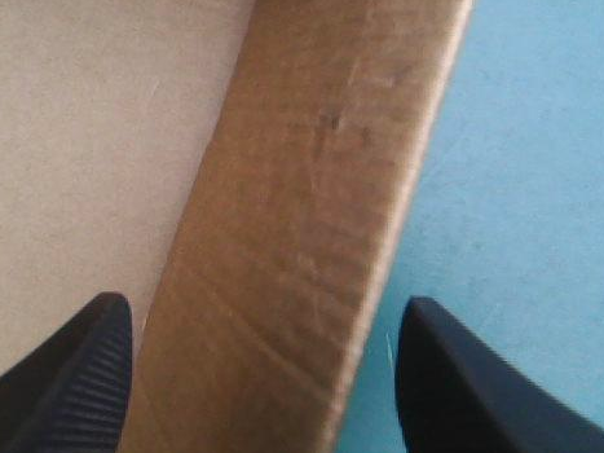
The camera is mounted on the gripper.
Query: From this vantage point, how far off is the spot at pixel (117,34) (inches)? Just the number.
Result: 8
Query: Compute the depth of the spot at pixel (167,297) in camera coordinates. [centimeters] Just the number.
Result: 19
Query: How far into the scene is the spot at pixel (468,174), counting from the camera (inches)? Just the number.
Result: 8
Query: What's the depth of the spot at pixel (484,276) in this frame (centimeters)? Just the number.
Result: 21
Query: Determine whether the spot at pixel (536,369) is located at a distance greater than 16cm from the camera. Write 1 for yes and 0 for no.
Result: 1
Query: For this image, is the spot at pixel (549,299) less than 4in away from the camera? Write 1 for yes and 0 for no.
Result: 0
